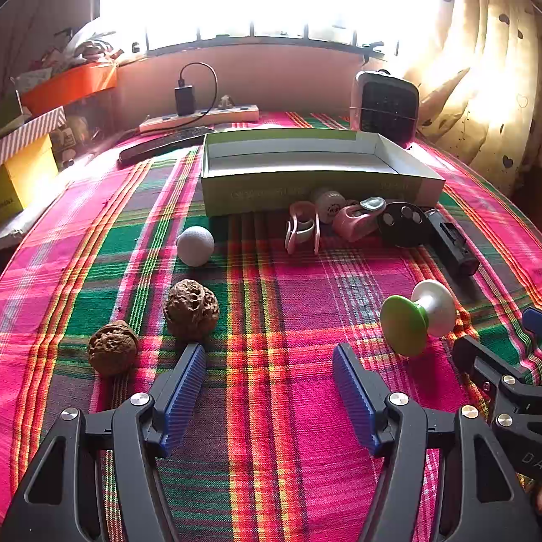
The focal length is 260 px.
Query: Tell which is farther away: the smooth white ball or the plaid cloth. Reply in plain English.
Result: The smooth white ball is more distant.
Query: Judging by the image, how wide do you think the smooth white ball is, in inches? Reply in plain English.
Result: Around 1.0 inches, I'd say.
